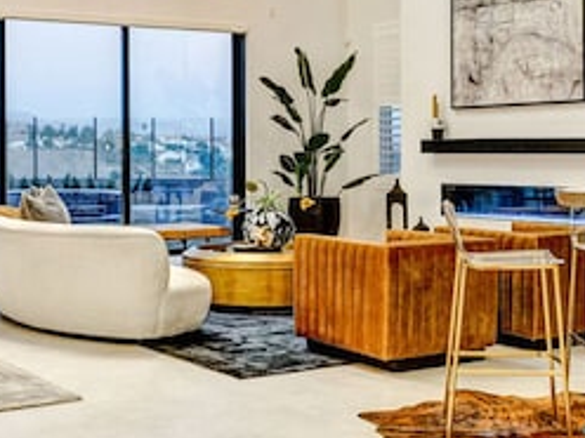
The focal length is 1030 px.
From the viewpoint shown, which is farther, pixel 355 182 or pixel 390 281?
pixel 355 182

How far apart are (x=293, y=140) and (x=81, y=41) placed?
105 inches

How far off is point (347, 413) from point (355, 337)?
93cm

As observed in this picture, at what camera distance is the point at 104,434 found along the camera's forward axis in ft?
13.5

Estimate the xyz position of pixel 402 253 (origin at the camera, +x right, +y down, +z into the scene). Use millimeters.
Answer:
(535, 166, 5239)

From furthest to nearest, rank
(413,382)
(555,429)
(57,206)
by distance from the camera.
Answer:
(57,206) > (413,382) > (555,429)

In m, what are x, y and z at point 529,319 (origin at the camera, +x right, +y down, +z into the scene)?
(1.31, 0.55, 6.02)

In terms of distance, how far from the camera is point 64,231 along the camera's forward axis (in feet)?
19.3

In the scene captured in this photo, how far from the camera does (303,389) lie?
497 cm

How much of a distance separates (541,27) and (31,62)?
474 cm

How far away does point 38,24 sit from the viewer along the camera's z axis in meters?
9.93

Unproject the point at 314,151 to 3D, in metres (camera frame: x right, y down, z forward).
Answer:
(0.23, -0.73, 11.27)

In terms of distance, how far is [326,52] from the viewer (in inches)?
462

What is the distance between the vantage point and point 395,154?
11.4m

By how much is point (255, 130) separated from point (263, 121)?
0.46ft

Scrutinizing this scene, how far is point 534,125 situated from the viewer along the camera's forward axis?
926 cm

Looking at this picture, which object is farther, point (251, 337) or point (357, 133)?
point (357, 133)

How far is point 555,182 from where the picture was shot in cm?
907

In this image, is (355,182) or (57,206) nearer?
(57,206)

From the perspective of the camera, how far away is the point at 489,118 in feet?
31.5

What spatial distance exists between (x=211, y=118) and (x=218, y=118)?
97mm

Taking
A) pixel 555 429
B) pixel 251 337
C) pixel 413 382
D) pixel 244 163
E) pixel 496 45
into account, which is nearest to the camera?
pixel 555 429

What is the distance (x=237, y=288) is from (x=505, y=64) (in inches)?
145
